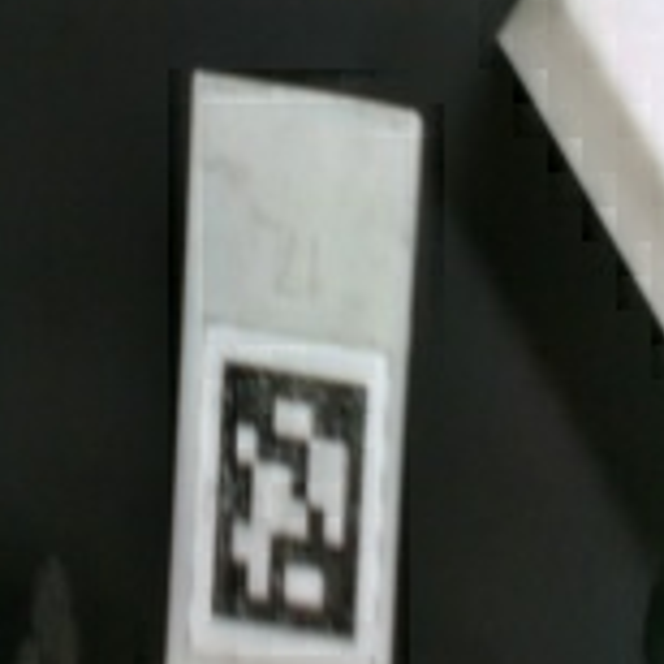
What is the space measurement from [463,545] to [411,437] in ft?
0.047

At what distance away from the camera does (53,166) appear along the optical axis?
0.379 ft

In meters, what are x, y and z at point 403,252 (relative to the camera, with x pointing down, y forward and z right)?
(-0.006, 0.091, 0.010)

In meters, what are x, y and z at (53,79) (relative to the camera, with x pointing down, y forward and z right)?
(-0.024, 0.114, -0.048)

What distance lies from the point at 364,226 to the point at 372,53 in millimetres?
33

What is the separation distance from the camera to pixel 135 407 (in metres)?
0.119

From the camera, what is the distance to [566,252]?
12.2 centimetres

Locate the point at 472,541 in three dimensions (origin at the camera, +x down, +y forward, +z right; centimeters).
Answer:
(2.1, 12.4, 2.5)

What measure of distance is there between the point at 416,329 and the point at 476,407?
0.53 inches

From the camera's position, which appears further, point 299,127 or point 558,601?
point 558,601

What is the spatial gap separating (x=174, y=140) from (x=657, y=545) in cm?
9.5

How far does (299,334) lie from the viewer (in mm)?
92

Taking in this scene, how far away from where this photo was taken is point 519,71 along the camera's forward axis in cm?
11.6

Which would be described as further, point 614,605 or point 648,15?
point 614,605

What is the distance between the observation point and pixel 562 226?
12.1 centimetres

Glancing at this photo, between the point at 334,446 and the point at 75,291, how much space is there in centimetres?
5.2

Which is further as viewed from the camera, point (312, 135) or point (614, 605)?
point (614, 605)

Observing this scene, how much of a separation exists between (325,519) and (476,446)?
0.040 m

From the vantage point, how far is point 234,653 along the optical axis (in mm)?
94

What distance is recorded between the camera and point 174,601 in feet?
0.307

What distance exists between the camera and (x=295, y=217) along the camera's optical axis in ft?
0.296
